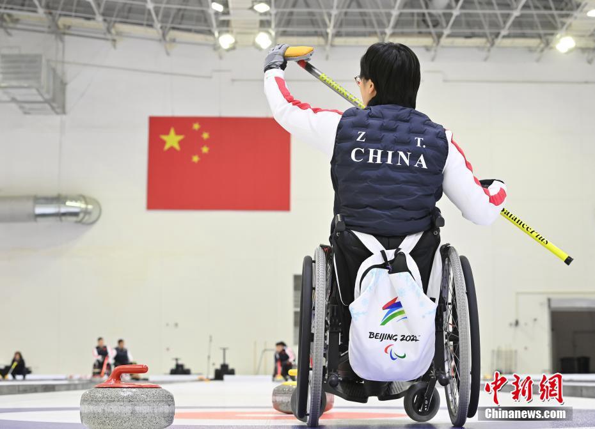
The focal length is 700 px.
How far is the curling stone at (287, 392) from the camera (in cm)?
407.8
